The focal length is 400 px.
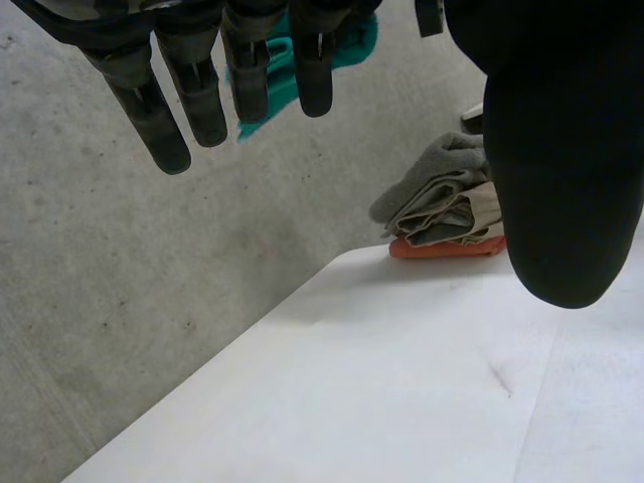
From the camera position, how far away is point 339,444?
377 millimetres

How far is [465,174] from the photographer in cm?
57.8

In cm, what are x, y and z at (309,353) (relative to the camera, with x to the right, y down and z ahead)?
(-2.0, 15.7, 57.0)

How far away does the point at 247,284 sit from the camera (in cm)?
78.9

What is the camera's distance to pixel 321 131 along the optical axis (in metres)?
1.01

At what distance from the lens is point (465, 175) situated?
1.895ft

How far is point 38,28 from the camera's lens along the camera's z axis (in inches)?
22.90

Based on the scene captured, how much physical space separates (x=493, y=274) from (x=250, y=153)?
53.7 centimetres

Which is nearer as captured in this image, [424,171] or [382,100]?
[424,171]

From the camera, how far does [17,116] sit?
0.55 m

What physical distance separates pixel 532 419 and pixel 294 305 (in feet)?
1.73

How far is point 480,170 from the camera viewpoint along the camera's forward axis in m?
0.59

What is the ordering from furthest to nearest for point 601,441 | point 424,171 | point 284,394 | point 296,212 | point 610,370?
point 296,212
point 424,171
point 284,394
point 610,370
point 601,441

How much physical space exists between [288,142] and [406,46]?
750 millimetres

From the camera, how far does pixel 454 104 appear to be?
1.62 meters

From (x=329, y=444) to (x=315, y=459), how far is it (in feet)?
0.06

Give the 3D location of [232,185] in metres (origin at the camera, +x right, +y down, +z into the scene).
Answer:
(-0.181, -0.119, 0.795)

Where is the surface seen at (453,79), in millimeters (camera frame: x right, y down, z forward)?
(544, -690, 1642)

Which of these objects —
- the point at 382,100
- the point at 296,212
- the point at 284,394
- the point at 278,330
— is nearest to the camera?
the point at 284,394

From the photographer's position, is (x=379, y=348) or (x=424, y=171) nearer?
(x=379, y=348)

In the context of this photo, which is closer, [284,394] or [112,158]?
[284,394]

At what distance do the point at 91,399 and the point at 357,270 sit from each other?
0.51m

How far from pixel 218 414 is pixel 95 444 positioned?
210mm
